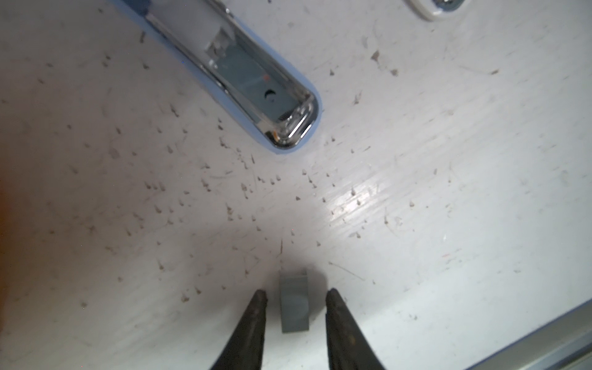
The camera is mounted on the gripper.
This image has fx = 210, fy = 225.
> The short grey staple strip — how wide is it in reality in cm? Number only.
1.3
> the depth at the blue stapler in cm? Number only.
6.8
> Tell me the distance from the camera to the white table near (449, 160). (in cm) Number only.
9.2
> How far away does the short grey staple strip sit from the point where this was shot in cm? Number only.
9.3
